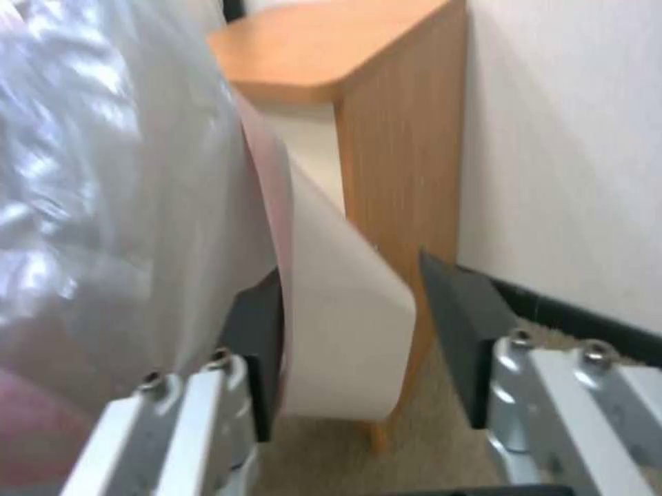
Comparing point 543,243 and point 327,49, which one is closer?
point 327,49

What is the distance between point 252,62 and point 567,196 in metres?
0.502

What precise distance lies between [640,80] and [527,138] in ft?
0.453

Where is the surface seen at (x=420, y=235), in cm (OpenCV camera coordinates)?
(13.7, -1.6, 51.4)

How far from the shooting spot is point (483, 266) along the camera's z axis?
67.7cm

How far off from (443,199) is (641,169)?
0.872 feet

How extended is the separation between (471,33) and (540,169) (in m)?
0.198

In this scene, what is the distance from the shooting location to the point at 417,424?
56.2 centimetres

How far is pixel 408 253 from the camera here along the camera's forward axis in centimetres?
49.1

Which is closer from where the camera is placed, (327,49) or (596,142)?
(327,49)

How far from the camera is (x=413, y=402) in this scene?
1.923ft

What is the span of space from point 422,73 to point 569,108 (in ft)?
0.793

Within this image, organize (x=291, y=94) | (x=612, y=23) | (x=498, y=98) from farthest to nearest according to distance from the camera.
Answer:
(x=498, y=98) → (x=612, y=23) → (x=291, y=94)

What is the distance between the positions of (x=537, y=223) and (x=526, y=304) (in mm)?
135

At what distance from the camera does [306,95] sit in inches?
11.36

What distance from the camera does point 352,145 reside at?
0.317 m

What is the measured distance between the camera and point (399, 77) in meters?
0.369

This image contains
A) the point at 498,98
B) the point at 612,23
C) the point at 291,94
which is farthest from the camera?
the point at 498,98

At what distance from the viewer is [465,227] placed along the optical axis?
26.33 inches

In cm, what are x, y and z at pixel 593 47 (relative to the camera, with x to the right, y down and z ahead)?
(34.5, -20.0, 43.6)

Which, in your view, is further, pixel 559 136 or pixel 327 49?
pixel 559 136

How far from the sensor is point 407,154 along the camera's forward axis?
1.396 ft

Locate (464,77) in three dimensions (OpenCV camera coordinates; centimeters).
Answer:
(21.9, -21.2, 54.6)
